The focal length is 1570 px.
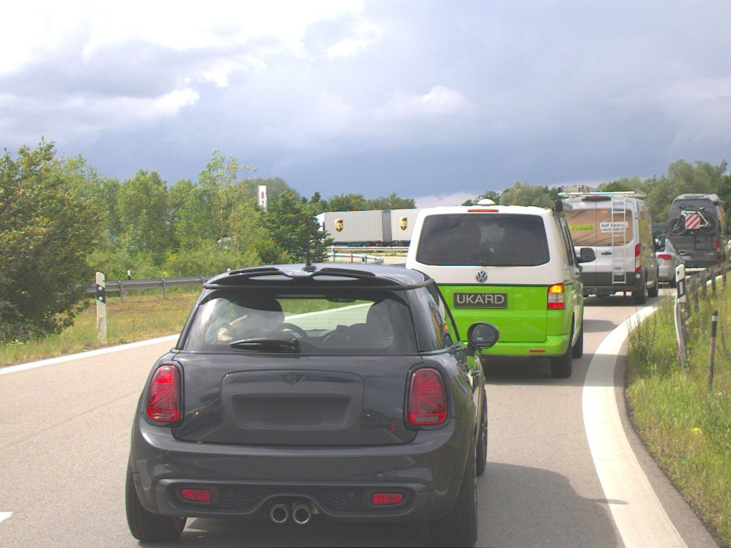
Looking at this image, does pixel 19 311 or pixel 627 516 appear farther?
pixel 19 311

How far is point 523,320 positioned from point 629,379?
168 cm

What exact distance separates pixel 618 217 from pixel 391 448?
2834 centimetres

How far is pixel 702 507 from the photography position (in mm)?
9255

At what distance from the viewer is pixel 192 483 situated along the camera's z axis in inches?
286

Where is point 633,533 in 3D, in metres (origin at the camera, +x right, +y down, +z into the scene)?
(1.43, 1.38, 8.39)

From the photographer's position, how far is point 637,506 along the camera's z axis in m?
9.23

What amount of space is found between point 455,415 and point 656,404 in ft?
25.5

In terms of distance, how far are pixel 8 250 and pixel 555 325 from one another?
1614 centimetres

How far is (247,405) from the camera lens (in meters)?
7.30

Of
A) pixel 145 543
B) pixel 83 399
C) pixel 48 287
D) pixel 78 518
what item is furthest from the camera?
pixel 48 287

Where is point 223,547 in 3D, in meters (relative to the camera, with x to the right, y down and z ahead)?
(-0.70, 1.35, 7.76)

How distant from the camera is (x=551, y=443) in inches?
477

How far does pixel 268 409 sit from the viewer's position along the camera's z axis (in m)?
7.33

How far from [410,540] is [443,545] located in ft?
0.75

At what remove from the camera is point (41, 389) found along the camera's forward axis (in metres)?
16.4

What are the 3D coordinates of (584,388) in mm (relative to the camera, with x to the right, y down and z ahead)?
(2311, 1200, 16569)

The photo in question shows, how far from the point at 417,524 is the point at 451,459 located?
337 millimetres

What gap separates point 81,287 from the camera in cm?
3302

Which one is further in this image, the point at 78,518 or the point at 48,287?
the point at 48,287

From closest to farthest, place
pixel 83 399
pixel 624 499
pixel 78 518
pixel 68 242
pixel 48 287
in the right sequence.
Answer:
pixel 78 518
pixel 624 499
pixel 83 399
pixel 48 287
pixel 68 242

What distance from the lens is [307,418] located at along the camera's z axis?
24.3ft
